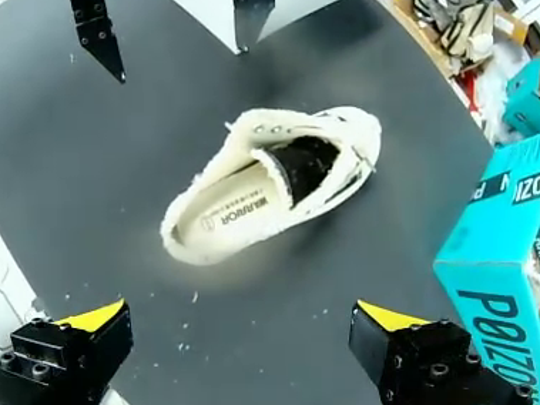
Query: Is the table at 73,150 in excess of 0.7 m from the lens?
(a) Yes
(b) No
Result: b
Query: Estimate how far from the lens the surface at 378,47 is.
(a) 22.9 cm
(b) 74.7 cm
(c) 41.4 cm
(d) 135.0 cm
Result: c
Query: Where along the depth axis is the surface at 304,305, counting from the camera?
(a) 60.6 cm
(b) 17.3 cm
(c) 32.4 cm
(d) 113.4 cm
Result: c
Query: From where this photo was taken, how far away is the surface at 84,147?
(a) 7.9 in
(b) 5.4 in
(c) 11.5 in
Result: c
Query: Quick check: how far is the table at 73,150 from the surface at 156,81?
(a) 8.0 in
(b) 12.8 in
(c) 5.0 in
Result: c
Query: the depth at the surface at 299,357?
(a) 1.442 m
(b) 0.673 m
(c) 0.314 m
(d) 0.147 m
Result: c
